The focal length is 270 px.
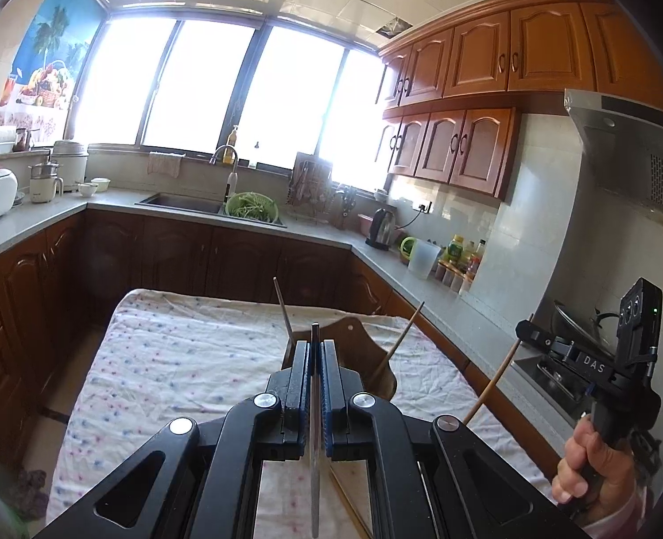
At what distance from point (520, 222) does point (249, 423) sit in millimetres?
1130

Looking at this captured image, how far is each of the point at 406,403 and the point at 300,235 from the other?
1017 millimetres

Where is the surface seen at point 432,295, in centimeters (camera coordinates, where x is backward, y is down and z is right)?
(-101.7, 9.8, 39.6)

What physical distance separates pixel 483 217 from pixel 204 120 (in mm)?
1892

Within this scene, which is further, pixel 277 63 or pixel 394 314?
pixel 277 63

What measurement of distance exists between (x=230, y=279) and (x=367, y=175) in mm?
1386

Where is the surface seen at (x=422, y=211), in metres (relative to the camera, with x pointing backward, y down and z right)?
(-1.777, -0.396, 0.627)

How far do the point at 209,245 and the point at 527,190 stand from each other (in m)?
1.418

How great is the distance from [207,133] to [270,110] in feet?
1.588

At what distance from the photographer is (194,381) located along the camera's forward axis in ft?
1.216

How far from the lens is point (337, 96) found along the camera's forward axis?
1.812m

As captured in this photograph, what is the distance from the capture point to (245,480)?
42 millimetres

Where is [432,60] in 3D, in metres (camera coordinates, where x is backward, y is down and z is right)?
(-1.140, -1.180, 0.594)

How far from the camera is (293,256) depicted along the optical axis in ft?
4.515

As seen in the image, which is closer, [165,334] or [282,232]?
[165,334]

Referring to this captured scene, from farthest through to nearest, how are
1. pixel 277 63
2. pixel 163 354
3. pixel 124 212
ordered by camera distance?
pixel 277 63 → pixel 124 212 → pixel 163 354

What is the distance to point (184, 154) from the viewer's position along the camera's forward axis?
5.170ft

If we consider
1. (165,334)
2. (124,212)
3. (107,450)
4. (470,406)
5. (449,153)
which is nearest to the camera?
(107,450)

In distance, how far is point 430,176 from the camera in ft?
4.332

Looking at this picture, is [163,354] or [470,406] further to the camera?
[470,406]

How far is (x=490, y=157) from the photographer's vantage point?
96.7cm

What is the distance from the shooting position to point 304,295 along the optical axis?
1.479m

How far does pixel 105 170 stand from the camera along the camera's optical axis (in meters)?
1.282
